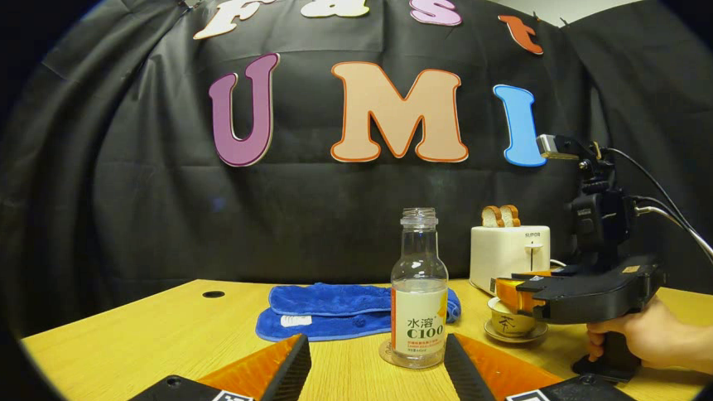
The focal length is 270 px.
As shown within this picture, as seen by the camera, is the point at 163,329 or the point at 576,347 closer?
the point at 576,347

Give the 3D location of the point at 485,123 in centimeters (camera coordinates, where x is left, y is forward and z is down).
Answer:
(-35.6, 65.5, -25.6)

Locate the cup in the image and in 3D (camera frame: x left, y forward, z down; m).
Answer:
[511,322], at (-0.195, 0.259, 0.172)

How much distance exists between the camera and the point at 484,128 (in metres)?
0.656

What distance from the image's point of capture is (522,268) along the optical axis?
42.3cm

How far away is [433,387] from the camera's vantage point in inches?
8.16

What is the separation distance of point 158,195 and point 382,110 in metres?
0.720

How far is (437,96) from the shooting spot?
656 millimetres

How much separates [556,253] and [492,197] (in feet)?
0.938

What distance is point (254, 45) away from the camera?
69.4cm

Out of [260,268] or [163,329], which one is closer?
[163,329]

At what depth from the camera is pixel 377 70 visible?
65.6 centimetres

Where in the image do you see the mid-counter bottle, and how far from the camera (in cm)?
(419,291), 25.6 cm

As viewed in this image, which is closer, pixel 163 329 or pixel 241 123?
pixel 163 329

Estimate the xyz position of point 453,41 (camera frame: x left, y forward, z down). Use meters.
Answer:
(-0.300, 0.683, -0.608)

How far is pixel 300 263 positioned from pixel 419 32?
0.876m

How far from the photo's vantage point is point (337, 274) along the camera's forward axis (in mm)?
673

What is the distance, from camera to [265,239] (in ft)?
2.223

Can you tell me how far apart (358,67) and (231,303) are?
29.34 inches
